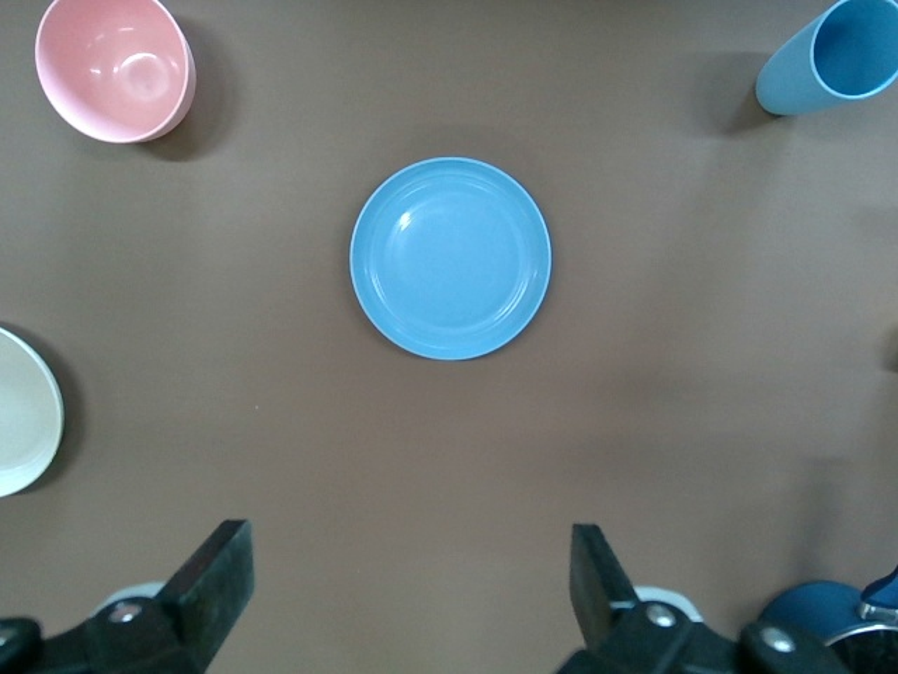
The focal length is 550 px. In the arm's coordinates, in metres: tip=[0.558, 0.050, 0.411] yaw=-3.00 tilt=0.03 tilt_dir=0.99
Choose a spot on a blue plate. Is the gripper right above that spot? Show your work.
Blue plate: at (451, 253)
Spot straight below the gripper: (445, 344)
Gap right in the image ≈ 0.008 m
Gap up in the image ≈ 0.093 m
Image right, in the arm's axes = (cos(yaw), sin(yaw)) = (cos(-3.00), sin(-3.00)) = (-0.990, -0.141)
Image up, in the arm's axes = (-sin(yaw), cos(yaw)) = (0.141, -0.990)
Move = gap right * image right + gap up * image up = 0.008 * (-0.990, -0.141) + 0.093 * (0.141, -0.990) = (0.005, -0.093) m
Target = tip + move = (0.558, 0.050) + (0.005, -0.093) = (0.563, -0.043) m
Distance to move = sqrt(0.005^2 + (-0.093)^2) = 0.093 m
Lined up (within 0.02 m)? 0.093 >= 0.02, so no
